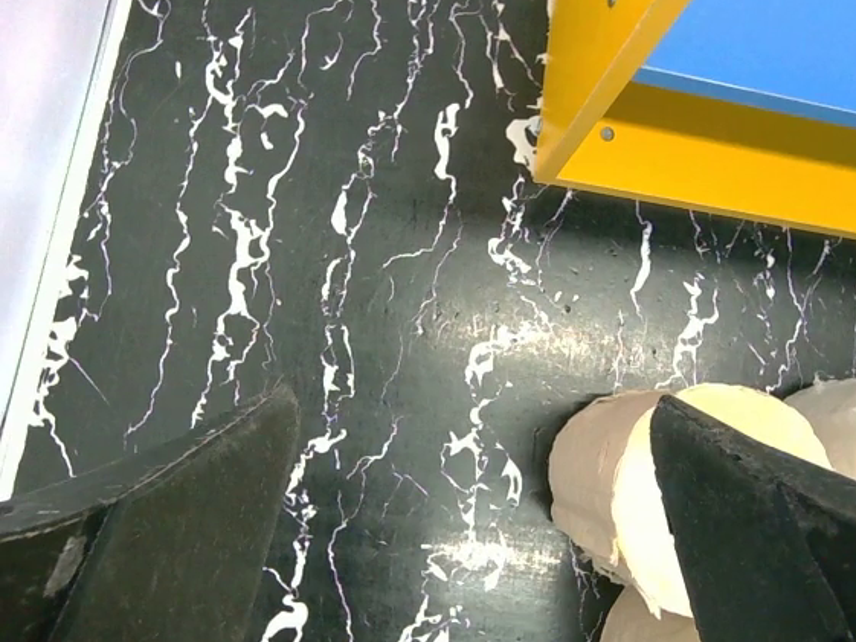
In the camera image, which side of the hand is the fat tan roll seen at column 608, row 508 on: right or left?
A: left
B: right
B
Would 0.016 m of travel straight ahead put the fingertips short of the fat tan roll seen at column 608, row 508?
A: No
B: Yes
B
